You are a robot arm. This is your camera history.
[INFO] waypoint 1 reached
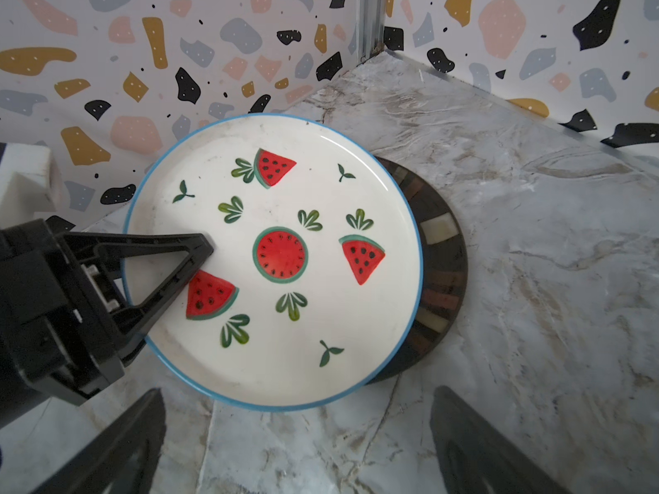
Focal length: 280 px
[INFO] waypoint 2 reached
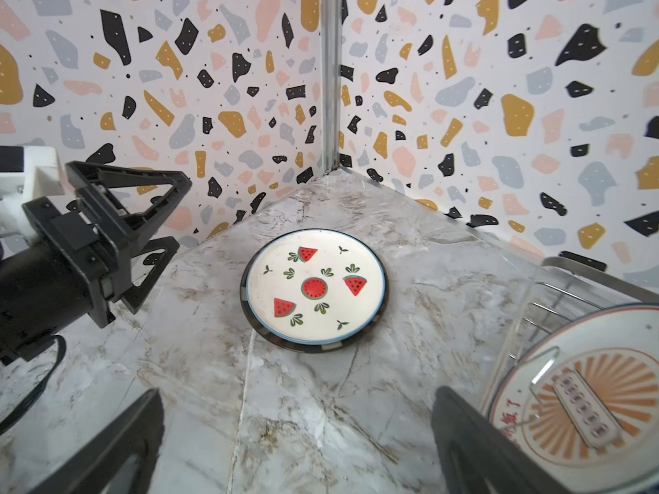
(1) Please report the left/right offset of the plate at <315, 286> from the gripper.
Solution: right by 2.9 cm
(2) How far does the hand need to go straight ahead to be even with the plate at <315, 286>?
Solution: 29.0 cm
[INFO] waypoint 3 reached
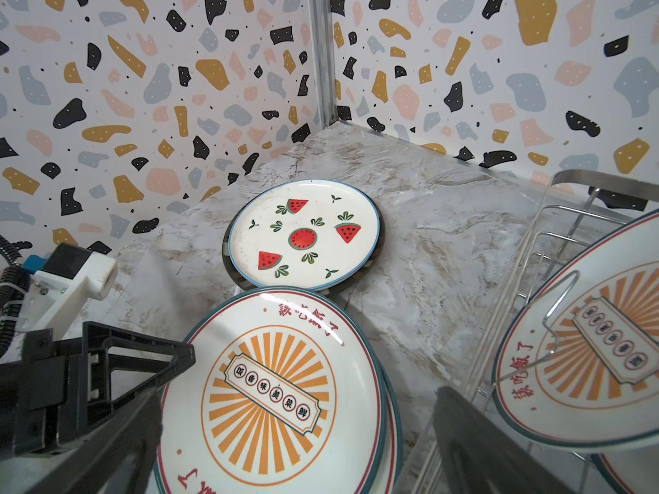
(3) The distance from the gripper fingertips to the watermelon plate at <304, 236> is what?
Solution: 30.0 cm
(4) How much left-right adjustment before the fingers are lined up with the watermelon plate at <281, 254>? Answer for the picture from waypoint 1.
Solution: left by 1.1 cm
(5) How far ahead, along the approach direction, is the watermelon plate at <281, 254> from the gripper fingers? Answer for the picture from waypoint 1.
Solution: 11.9 cm
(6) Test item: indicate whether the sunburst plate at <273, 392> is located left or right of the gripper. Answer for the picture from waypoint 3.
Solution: left
